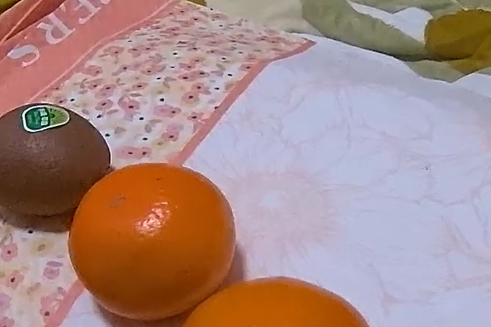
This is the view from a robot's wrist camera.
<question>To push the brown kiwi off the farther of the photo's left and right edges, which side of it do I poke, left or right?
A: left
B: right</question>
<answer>A: left</answer>
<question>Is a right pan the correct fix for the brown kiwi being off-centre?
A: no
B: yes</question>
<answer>A: no</answer>
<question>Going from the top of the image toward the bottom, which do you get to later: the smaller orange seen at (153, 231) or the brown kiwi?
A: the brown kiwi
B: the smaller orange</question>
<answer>B: the smaller orange</answer>
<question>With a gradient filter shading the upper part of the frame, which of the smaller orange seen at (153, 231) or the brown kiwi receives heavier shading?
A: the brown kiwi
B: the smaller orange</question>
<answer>A: the brown kiwi</answer>
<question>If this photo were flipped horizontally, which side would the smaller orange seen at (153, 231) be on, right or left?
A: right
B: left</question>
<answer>A: right</answer>
